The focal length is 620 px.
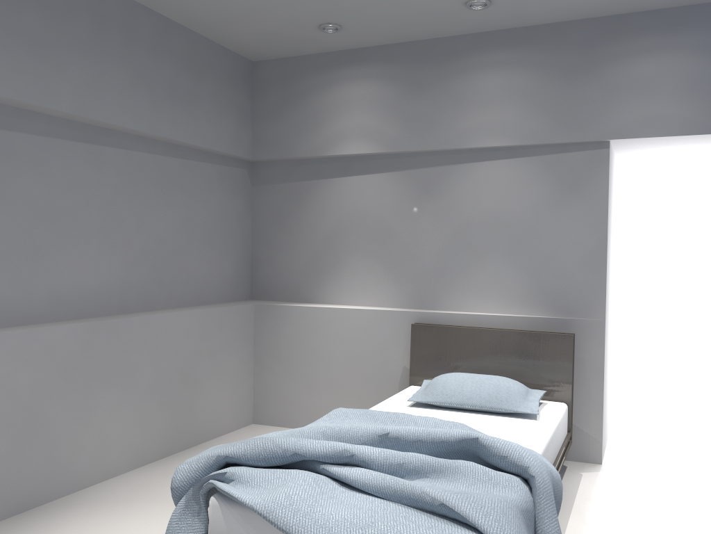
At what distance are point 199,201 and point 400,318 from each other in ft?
5.36

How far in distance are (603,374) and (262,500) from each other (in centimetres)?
256

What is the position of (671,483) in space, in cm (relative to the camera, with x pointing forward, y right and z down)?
(353, 181, 124)

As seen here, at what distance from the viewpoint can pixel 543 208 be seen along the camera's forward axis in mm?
3948

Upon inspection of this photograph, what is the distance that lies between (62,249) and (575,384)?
3130mm

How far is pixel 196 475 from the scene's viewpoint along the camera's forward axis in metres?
2.32

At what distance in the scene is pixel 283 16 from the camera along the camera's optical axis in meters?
3.82

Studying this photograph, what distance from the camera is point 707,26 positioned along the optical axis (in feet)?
11.6

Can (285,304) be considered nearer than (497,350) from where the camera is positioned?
No

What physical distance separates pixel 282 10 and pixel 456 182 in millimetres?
1563

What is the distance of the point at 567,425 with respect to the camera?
12.1 ft

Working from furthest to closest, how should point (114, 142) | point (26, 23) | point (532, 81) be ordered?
point (532, 81)
point (114, 142)
point (26, 23)

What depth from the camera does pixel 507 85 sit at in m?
3.98

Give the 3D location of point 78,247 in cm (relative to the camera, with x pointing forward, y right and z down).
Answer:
(343, -155, -11)

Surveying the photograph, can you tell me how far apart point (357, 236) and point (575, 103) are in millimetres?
1711

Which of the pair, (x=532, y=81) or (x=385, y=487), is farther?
(x=532, y=81)

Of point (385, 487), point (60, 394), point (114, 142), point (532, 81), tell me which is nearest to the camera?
point (385, 487)

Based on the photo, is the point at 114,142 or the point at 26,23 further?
the point at 114,142

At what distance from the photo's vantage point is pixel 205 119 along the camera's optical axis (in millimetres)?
4233

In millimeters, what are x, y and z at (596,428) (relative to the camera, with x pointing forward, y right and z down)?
(3831, 1497, 1004)

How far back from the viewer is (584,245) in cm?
385

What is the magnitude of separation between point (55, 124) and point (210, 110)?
1.19 m

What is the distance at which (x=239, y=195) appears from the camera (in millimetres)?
4763
